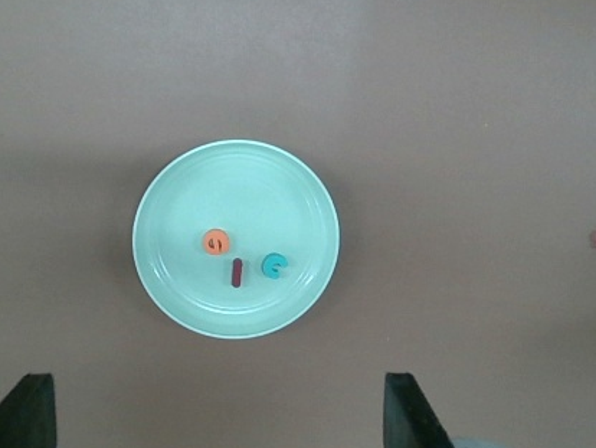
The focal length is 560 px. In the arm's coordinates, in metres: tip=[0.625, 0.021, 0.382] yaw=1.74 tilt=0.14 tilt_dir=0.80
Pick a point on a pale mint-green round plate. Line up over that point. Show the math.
Pale mint-green round plate: pixel (246, 189)
Going straight down, the gripper lands at: (213, 162)
Gap right in the picture ≈ 0.031 m
Gap up in the picture ≈ -0.028 m
Picture right, in the arm's axes = (cos(yaw), sin(yaw)) = (cos(1.74), sin(1.74)) = (-0.168, 0.986)
Picture up, in the arm's axes = (-sin(yaw), cos(yaw)) = (-0.986, -0.168)
Move = gap right × picture right + gap up × picture up = 0.031 × (-0.168, 0.986) + (-0.028) × (-0.986, -0.168) = (0.022, 0.035) m
Target = tip + move = (0.625, 0.021) + (0.022, 0.035) = (0.647, 0.056) m
Distance to move = √(0.022² + 0.035²) = 0.041 m
Already lined up (within 0.02 m)? 0.041 ≥ 0.02, so no
